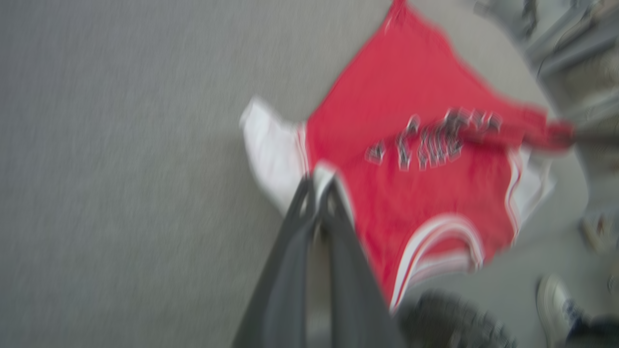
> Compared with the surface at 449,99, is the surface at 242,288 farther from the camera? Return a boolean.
false
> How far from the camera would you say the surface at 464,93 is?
32.3 cm
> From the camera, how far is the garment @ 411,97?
28.2 cm
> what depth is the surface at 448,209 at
25.8 cm
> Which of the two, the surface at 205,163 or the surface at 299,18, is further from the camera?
the surface at 299,18
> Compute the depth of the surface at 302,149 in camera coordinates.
20.3 cm
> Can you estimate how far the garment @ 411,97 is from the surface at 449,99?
6.7 cm
